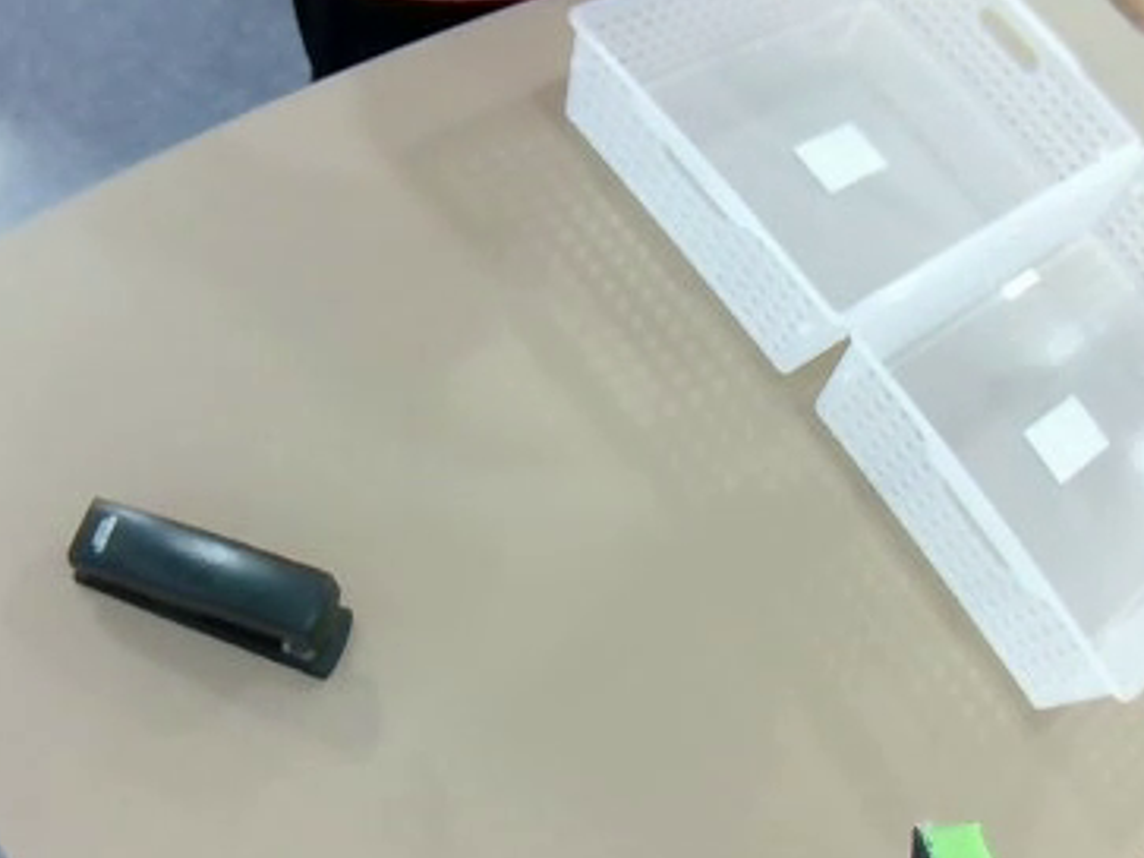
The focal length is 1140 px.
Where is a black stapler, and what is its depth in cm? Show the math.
Pixel: (263, 604)
Opposite edges: (80, 530), (347, 634)
Size in the image = √((347 - 80)² + (634 - 530)²) = 287 px
Physical size ≈ 11.9 cm
Distance = focal length · physical size / size in the image = 1140 · 11.9 / 287 = 47.3 cm
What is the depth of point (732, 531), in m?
0.536
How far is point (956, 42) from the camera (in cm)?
64.9
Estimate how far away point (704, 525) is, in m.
0.535
